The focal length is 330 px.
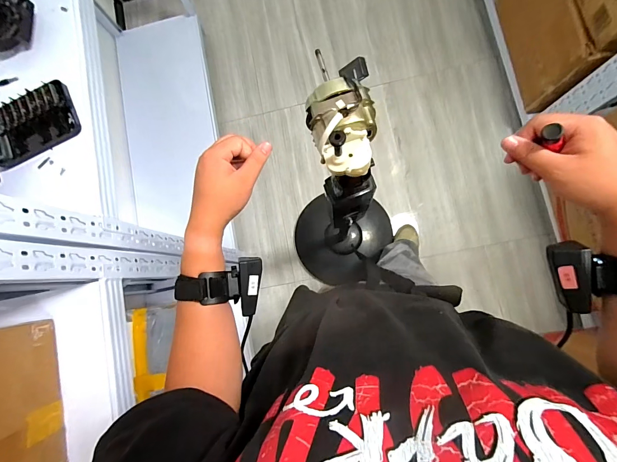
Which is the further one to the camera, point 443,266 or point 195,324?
point 443,266

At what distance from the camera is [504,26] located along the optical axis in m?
1.31

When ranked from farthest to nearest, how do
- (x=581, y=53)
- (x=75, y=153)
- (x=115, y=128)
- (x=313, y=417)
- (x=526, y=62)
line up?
(x=115, y=128) > (x=526, y=62) > (x=581, y=53) > (x=75, y=153) > (x=313, y=417)

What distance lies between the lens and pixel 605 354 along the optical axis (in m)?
0.34

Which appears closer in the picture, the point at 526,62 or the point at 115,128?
the point at 526,62

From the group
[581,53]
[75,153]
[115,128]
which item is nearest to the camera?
[75,153]

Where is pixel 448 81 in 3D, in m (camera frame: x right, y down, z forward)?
(0.625, -0.668, 1.500)

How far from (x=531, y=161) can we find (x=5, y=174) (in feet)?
2.72

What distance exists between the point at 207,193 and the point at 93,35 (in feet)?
1.85

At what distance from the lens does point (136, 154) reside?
5.147 ft

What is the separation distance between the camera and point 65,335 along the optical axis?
547mm

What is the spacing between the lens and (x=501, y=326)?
37.0 centimetres

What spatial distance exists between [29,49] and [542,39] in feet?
4.79

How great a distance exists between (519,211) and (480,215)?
0.15 meters

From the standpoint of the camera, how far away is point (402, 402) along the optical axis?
242mm

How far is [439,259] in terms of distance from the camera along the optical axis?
138.8 cm

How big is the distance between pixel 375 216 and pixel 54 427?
3.878 ft

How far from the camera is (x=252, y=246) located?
1.47 m

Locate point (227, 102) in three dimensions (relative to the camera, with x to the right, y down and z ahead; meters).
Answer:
(-0.404, -0.634, 1.603)

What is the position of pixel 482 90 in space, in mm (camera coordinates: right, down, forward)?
(759, -612, 1473)

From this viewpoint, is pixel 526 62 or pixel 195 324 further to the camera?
pixel 526 62

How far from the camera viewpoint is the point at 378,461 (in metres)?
0.20

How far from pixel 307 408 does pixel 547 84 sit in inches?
54.02
